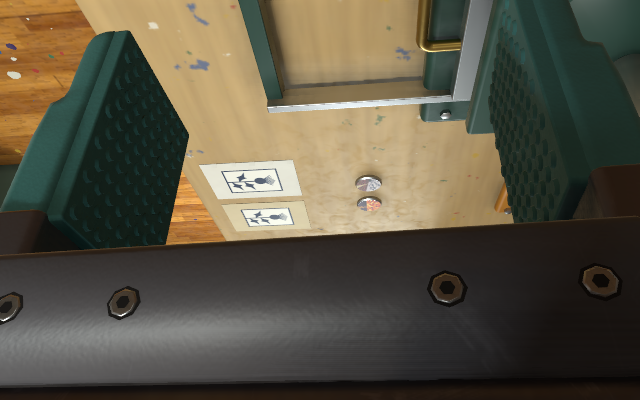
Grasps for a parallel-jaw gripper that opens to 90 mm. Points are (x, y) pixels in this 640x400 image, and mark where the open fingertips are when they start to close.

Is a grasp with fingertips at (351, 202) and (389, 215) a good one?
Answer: No

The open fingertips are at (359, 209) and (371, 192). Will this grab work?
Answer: Yes

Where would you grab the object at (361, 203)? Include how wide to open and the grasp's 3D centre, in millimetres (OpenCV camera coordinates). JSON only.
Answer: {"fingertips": [[358, 210], [380, 193]], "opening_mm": 70, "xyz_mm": [87, 4, 898]}

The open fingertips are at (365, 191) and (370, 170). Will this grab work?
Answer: Yes

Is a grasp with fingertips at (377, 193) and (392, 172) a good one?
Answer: No

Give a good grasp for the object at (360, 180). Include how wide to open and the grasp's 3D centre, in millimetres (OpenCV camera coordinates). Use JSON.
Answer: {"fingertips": [[348, 182], [388, 180]], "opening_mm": 65, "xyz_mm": [80, -31, 837]}

